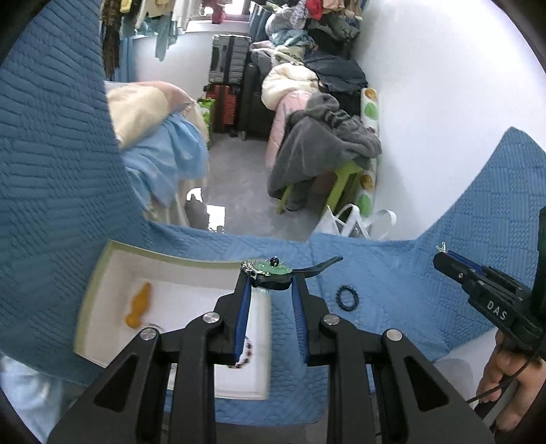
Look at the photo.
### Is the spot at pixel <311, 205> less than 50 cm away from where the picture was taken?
no

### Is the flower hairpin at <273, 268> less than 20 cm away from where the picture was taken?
yes

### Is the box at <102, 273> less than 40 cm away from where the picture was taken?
yes

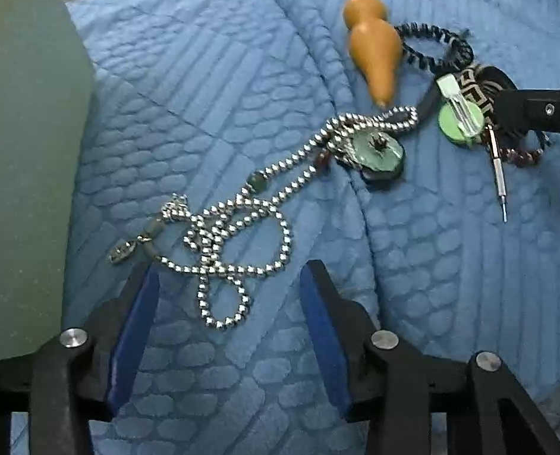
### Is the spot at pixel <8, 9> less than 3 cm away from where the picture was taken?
no

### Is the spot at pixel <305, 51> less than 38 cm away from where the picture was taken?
yes

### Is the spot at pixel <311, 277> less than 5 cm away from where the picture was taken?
no

